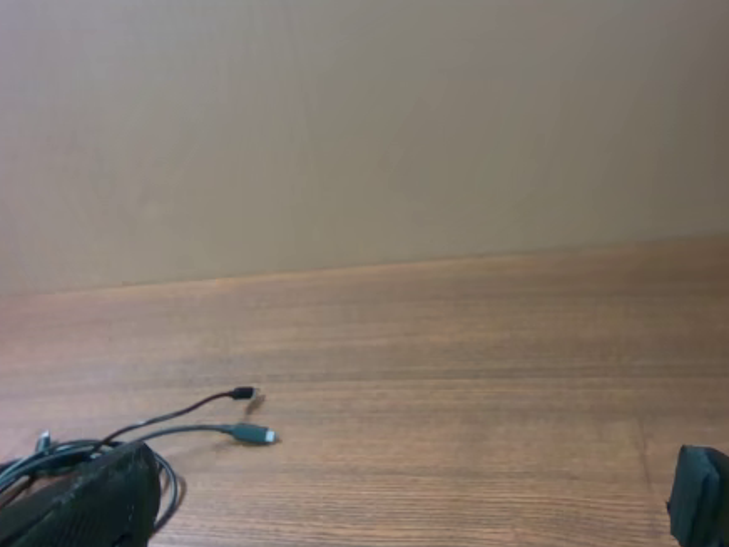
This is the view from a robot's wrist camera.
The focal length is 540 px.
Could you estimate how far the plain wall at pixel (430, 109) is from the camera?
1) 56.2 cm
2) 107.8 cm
1
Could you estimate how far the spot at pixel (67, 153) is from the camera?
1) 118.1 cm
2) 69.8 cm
2
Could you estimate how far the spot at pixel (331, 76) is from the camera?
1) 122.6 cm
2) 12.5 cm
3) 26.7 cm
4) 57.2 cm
4
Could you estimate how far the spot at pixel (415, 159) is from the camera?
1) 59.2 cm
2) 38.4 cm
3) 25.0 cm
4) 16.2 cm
1
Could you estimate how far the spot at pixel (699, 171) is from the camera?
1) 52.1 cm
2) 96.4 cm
1
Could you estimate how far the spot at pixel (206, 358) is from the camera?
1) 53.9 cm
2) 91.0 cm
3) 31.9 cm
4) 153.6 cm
1
